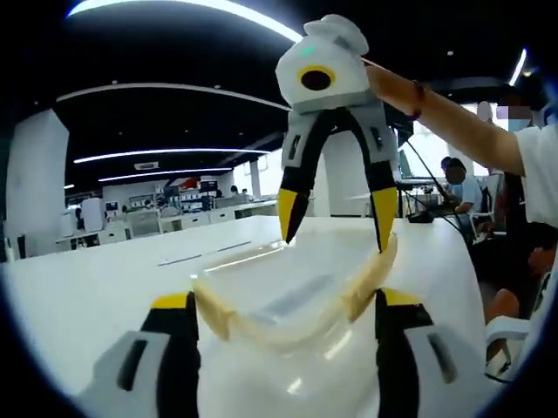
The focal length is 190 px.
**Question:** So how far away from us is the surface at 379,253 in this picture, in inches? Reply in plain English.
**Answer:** From the viewpoint of this photo, the surface at 379,253 is 5.2 inches away.

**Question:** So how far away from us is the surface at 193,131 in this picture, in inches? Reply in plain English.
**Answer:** Relative to the camera, the surface at 193,131 sits at a depth of 153.3 inches.

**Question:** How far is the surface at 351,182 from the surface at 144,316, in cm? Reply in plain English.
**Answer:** The distance separating the surface at 351,182 and the surface at 144,316 is roughly 489.2 centimeters.

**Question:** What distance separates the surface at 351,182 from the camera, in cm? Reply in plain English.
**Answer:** The depth of the surface at 351,182 is 456.1 centimeters.

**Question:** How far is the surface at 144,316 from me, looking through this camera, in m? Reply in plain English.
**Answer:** In camera coordinates, the surface at 144,316 has a depth of 0.163 meters.

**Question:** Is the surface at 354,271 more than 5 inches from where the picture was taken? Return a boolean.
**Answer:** true

